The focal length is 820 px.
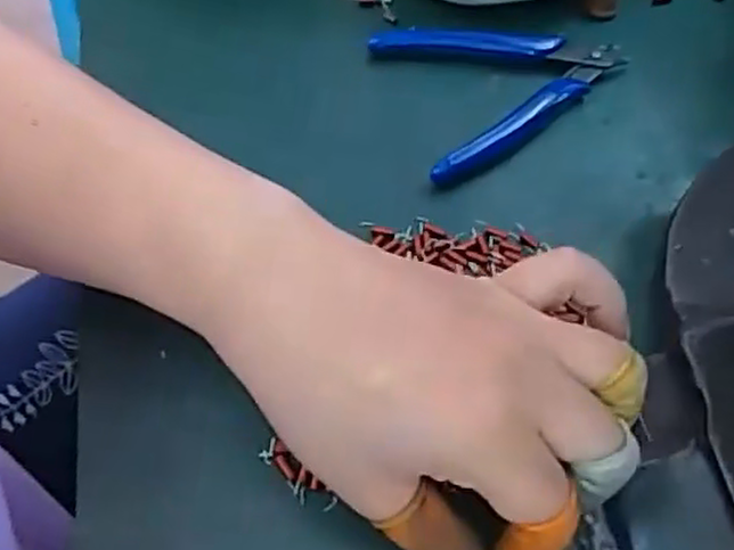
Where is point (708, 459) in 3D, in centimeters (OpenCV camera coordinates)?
(11.4, 6.1, 27.4)

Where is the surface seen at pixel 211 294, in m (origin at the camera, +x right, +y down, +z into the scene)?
(-0.047, 0.005, 0.254)

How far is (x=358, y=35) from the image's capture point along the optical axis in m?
0.429

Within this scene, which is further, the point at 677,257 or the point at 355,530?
the point at 677,257

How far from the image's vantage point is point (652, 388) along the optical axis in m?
0.300

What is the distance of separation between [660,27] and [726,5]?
0.040 m

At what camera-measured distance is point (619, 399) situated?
251 millimetres

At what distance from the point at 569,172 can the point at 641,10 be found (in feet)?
0.368

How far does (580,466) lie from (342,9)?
271 mm

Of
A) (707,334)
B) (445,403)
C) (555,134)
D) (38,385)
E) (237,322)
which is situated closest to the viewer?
(445,403)

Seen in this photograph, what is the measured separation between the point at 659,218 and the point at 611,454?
14.6 centimetres

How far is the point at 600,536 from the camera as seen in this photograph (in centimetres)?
28.8

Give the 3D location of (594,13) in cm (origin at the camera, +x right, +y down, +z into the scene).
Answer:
(11.7, -13.4, 40.7)

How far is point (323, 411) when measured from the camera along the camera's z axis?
0.245 m

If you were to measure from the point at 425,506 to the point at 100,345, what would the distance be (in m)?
0.143

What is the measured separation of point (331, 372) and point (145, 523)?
0.332 feet

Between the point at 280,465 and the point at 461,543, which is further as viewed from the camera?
the point at 280,465

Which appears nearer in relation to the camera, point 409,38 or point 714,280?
point 714,280

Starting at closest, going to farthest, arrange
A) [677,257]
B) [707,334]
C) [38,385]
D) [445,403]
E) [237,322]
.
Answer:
[445,403]
[237,322]
[707,334]
[677,257]
[38,385]

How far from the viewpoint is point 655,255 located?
0.349m

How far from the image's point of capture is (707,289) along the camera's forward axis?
1.017 ft

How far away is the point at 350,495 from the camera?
0.256 m

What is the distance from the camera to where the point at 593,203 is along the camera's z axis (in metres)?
0.363
